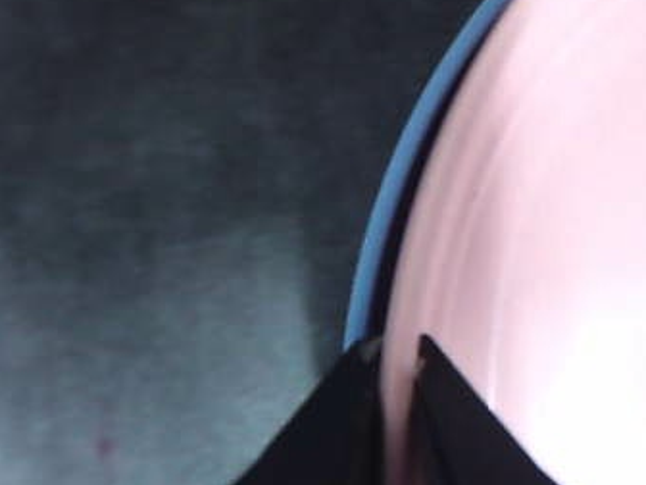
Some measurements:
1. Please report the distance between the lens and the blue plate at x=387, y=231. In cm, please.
13.5
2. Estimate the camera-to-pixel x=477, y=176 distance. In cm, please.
15.2
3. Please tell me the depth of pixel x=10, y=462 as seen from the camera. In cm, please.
14.9
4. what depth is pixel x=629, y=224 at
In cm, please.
16.8
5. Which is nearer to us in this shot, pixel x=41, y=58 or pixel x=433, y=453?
pixel x=433, y=453
